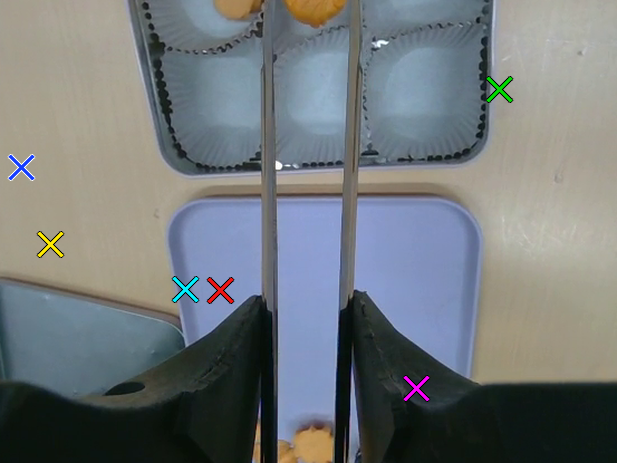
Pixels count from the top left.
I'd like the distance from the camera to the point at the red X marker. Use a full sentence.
The point at the red X marker appears at a camera distance of 0.34 meters.

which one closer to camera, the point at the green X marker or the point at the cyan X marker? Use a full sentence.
Depth-wise, of the point at the green X marker and the point at the cyan X marker, the nearer is the point at the green X marker.

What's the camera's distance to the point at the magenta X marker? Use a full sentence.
The camera sees the point at the magenta X marker at a depth of 0.07 meters.

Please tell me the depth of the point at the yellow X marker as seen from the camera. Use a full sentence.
From the lens, the point at the yellow X marker is about 0.35 meters away.

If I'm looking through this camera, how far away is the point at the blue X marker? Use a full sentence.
Seen from the camera, the point at the blue X marker lies at a depth of 0.33 meters.

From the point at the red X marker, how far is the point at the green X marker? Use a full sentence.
The straight-line distance between the point at the red X marker and the point at the green X marker is 0.24 meters.

